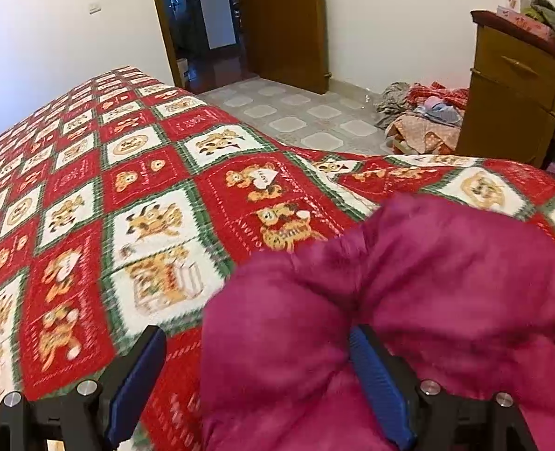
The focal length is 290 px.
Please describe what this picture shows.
The picture shows a gripper with blue fingers at a piece of maroon fabric on a patterned cloth, with a room and an open doorway in the background.
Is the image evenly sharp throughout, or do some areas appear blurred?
Some areas appear blurred, particularly in the lower part of the image.
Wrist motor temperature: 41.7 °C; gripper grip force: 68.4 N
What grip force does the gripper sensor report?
68.4 N
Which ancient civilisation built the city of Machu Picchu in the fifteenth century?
The Inca civilisation built Machu Picchu.
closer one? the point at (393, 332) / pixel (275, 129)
Of the two, the point at (393, 332) and pixel (275, 129), the one nearest the camera is the point at (393, 332).
